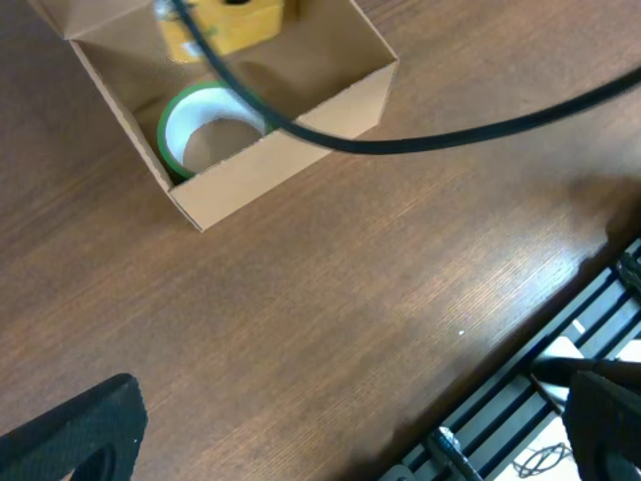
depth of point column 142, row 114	40.9 cm.
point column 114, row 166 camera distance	39.7 cm.
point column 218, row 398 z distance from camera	35.5 cm.
